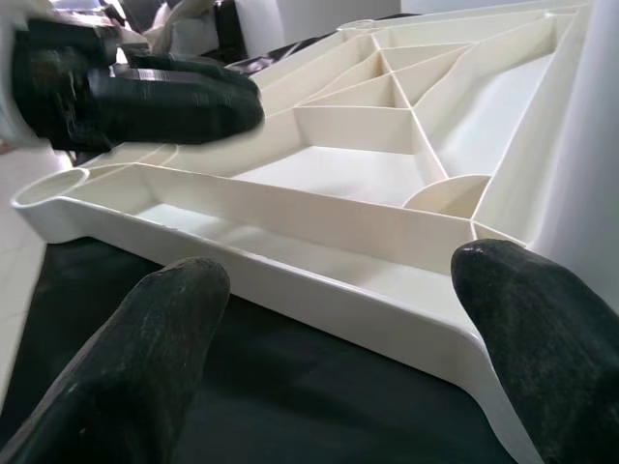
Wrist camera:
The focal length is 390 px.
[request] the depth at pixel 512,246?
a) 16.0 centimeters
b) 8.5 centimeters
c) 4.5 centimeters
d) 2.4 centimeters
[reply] b) 8.5 centimeters
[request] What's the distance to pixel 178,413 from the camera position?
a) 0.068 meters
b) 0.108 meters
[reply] a) 0.068 meters
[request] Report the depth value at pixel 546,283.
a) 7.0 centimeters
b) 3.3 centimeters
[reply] a) 7.0 centimeters
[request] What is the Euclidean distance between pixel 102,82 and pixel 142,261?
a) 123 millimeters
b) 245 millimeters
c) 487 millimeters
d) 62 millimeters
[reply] a) 123 millimeters
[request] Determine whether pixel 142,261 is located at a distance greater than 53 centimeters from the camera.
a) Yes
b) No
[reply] b) No
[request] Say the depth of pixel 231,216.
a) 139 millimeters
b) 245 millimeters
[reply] b) 245 millimeters
